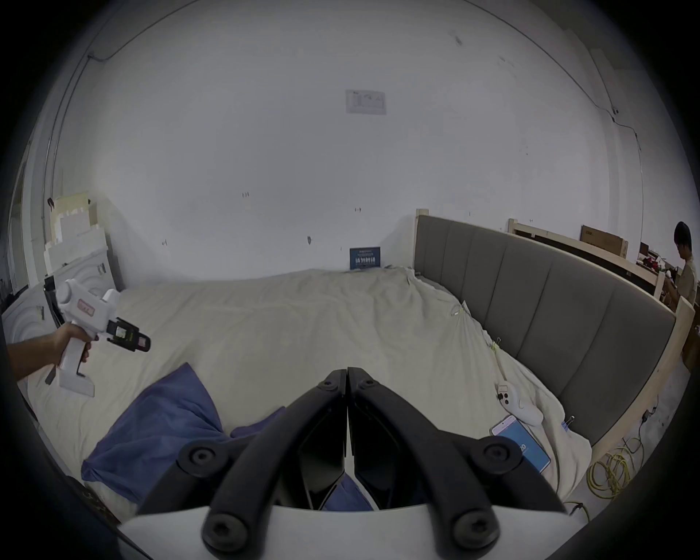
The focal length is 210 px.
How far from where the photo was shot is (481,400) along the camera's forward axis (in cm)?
32.8

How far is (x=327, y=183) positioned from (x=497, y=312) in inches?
37.81

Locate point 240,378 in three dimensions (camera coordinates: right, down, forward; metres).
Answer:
(-0.261, 0.233, 0.415)

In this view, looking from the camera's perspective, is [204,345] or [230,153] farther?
[230,153]

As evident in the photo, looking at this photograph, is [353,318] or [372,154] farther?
[372,154]

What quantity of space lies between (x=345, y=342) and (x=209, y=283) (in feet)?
3.04

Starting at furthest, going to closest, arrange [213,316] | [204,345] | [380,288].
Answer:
[380,288] > [213,316] > [204,345]

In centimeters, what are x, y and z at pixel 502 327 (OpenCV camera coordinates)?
(41.3, 12.8, 45.4)

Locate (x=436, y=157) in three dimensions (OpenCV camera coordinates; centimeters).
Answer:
(50.2, -71.9, 101.0)

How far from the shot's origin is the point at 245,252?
107.6 cm

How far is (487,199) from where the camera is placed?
113.4 cm

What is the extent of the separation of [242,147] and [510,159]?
1.75 m

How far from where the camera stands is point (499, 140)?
97.5cm

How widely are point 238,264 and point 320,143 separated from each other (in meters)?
0.81

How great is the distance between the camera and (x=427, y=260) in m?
0.93

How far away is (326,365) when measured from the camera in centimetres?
46.6

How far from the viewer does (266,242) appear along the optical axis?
3.529 feet

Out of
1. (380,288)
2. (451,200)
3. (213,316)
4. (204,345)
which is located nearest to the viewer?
(204,345)

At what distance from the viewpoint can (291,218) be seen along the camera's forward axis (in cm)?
105.2

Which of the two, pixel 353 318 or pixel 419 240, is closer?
pixel 353 318

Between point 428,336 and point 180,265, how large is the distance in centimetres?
141.6

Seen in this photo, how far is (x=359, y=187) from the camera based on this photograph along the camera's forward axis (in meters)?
1.04

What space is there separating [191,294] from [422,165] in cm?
142.4
